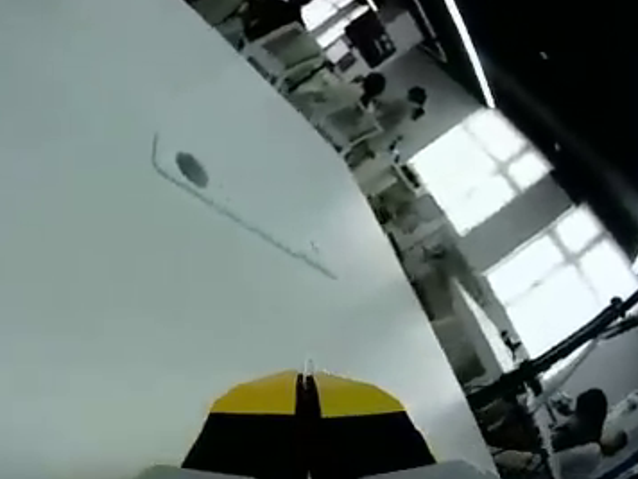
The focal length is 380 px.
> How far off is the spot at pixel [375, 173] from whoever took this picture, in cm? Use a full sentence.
In camera coordinates, the spot at pixel [375, 173] has a depth of 455.1 cm.
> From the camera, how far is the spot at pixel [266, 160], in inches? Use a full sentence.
The camera sees the spot at pixel [266, 160] at a depth of 22.4 in.
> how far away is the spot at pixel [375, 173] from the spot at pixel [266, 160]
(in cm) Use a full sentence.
Between the spot at pixel [266, 160] and the spot at pixel [375, 173], the distance is 411.3 cm.
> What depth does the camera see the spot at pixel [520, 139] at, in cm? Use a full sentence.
From the lens, the spot at pixel [520, 139] is about 510.9 cm away.
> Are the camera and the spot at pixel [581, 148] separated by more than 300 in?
No.
